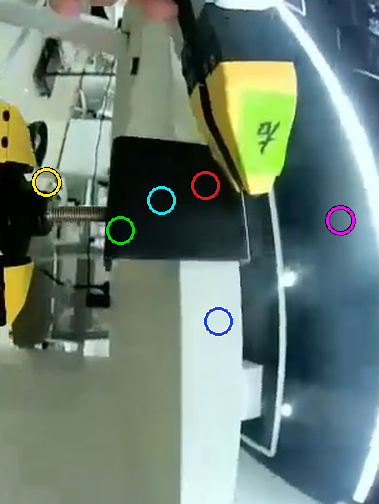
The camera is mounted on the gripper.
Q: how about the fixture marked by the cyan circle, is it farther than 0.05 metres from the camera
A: yes
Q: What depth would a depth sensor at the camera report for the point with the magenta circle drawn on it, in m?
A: 2.445 metres
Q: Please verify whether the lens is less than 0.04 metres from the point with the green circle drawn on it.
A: no
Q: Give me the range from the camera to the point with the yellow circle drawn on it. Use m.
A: 2.046 metres
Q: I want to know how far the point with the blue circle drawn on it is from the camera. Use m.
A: 0.096 metres
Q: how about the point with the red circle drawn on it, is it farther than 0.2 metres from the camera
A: no
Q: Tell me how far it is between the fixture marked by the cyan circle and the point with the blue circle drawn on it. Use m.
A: 0.049 metres
